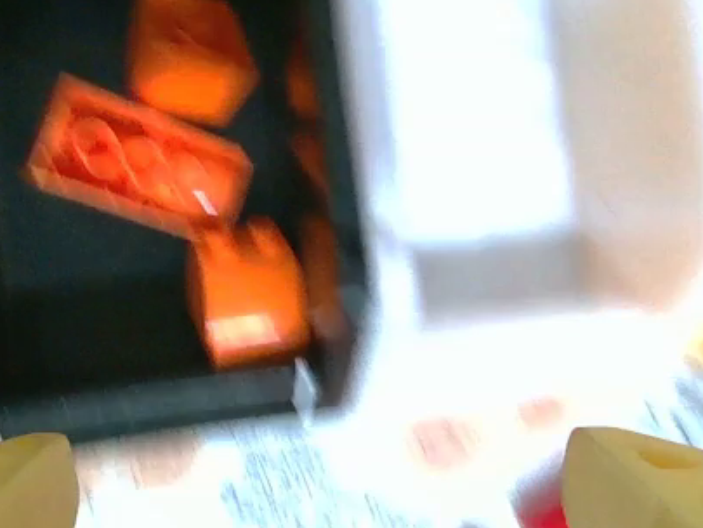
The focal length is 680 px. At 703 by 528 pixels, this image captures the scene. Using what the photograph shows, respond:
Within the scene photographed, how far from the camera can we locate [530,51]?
27.6 centimetres

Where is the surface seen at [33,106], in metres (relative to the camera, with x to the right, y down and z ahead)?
(-0.112, -0.055, 0.228)

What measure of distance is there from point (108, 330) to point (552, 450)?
177mm

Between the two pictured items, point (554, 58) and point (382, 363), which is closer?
point (382, 363)

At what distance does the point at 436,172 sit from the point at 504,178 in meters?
0.03

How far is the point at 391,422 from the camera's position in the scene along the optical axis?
0.26 meters

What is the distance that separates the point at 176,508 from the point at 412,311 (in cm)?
11.9

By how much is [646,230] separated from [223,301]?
15.3 cm

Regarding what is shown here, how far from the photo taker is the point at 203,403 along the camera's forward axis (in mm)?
207

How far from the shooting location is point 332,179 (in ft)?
0.58

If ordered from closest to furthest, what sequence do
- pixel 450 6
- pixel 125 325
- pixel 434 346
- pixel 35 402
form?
pixel 35 402, pixel 434 346, pixel 125 325, pixel 450 6

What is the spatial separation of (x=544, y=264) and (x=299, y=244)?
105 millimetres

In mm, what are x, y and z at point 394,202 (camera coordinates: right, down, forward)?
(11, -17, 180)

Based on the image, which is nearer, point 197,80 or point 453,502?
point 197,80

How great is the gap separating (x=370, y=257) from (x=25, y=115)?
0.455ft

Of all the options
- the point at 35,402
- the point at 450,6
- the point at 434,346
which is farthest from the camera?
the point at 450,6

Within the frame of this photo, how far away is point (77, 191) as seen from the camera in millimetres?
210

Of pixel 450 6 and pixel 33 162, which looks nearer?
pixel 33 162

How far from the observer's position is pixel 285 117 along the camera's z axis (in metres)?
0.25

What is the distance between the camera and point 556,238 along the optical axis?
27.7 cm

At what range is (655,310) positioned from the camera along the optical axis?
238 mm

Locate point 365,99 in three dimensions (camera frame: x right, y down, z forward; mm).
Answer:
(4, -44, 179)

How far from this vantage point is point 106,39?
9.19 inches
